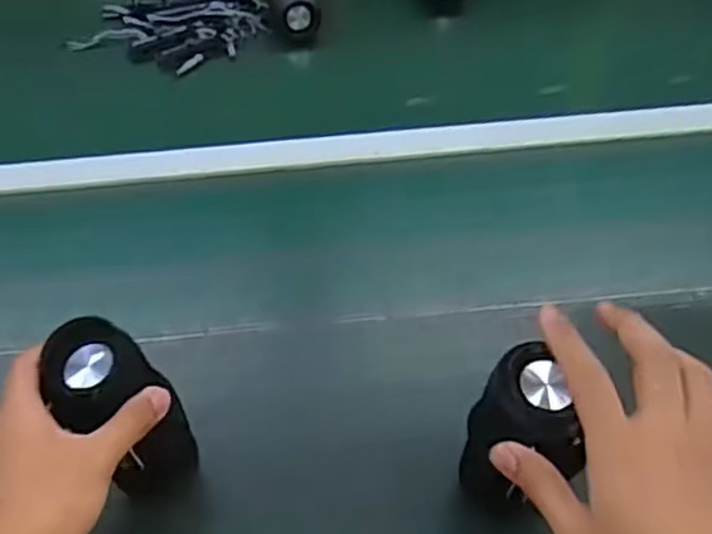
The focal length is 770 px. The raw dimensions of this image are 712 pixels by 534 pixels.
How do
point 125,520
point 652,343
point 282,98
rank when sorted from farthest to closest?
point 282,98
point 125,520
point 652,343

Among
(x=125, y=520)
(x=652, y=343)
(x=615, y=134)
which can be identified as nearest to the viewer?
(x=652, y=343)

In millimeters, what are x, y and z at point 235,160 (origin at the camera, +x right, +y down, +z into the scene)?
(-151, -129, 940)

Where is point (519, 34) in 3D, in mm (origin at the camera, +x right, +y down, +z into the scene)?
(226, -327, 1150)

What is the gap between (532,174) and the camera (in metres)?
0.953

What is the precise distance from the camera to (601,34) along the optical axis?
1.192 meters

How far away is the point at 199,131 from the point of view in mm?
1033

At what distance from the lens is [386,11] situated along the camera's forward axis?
115.9 centimetres

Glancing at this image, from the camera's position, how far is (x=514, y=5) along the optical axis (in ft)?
3.898

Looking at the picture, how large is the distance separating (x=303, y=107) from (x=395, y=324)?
44.1cm

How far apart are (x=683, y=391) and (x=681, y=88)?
2.613ft

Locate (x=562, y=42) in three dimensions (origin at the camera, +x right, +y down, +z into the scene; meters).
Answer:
(0.284, -0.314, 1.146)

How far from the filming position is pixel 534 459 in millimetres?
439

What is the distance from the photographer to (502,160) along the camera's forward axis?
0.953m

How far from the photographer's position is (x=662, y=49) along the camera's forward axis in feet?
3.793

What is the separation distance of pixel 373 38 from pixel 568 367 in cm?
80.1

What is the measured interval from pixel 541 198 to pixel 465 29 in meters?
0.329

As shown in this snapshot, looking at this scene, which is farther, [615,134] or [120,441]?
[615,134]

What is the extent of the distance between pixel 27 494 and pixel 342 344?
1.176ft

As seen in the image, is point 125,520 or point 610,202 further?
point 610,202

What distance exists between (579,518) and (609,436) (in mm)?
45

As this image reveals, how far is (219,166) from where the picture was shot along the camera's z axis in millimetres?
933
